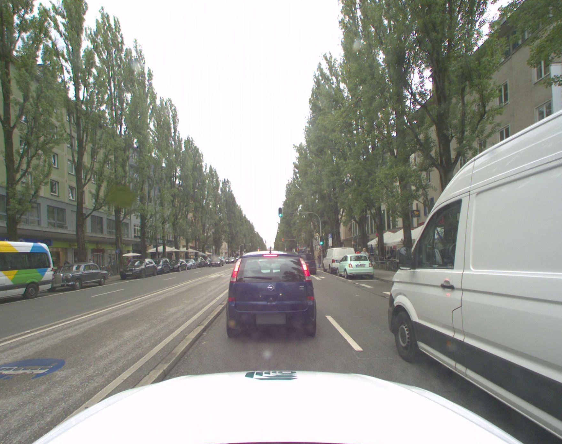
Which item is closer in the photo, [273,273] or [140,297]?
[273,273]

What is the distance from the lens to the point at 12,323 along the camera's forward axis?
750 cm

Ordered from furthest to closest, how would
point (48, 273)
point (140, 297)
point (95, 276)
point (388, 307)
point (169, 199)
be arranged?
point (169, 199) > point (95, 276) > point (48, 273) > point (140, 297) > point (388, 307)

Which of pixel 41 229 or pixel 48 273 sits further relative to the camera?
pixel 41 229

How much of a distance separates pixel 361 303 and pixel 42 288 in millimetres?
14529

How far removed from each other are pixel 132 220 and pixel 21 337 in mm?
47593

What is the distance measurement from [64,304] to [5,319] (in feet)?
8.81

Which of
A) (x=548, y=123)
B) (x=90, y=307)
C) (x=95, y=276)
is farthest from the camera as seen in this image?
(x=95, y=276)

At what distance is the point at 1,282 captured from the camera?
11.8 m

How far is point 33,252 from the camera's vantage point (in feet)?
45.2

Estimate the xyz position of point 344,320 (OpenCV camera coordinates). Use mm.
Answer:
(1437, 2204, 6893)

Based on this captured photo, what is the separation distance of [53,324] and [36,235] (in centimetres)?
2773

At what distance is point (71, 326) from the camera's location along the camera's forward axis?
20.7 ft

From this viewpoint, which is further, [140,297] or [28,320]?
[140,297]

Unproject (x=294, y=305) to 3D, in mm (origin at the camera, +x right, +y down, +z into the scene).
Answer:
(230, 1455, 5330)

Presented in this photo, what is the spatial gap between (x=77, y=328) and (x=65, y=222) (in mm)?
32884

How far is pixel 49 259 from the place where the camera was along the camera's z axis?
48.4 ft

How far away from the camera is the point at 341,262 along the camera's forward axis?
65.3 feet

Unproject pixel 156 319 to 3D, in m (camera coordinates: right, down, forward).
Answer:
(-2.83, 2.19, 6.74)

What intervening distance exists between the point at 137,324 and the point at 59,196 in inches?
1314

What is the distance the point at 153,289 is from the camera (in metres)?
14.7

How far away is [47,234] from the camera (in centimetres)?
2852

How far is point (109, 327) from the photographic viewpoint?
19.8 ft
